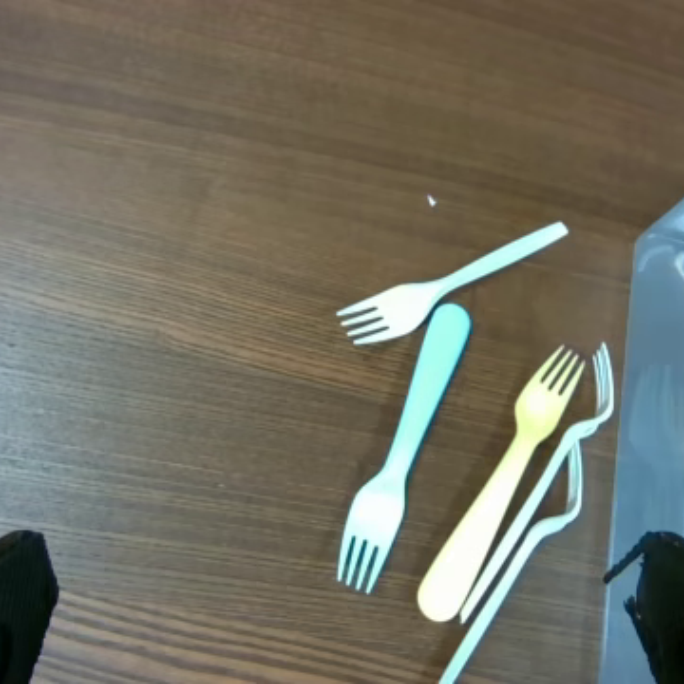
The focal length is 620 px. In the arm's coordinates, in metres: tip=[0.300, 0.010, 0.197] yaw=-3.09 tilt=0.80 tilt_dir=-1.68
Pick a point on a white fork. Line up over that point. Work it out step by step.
White fork: at (392, 312)
Where the gripper would land: (267, 558)
Error right in the image ≈ 0.061 m
Error up in the image ≈ 0.129 m
Image right, in the arm's axes = (cos(yaw), sin(yaw)) = (cos(-3.09), sin(-3.09)) = (-0.999, -0.052)
Image up, in the arm's axes = (-sin(yaw), cos(yaw)) = (0.052, -0.999)
Move = error right × image right + error up × image up = 0.061 × (-0.999, -0.052) + 0.129 × (0.052, -0.999) = (-0.054, -0.132) m
Target = tip + move = (0.300, 0.010) + (-0.054, -0.132) = (0.246, -0.122) m
Length of the move = √((-0.054)² + (-0.132)²) = 0.143 m
Lined up before moving (within 0.02 m)? 0.143 ≥ 0.02, so no
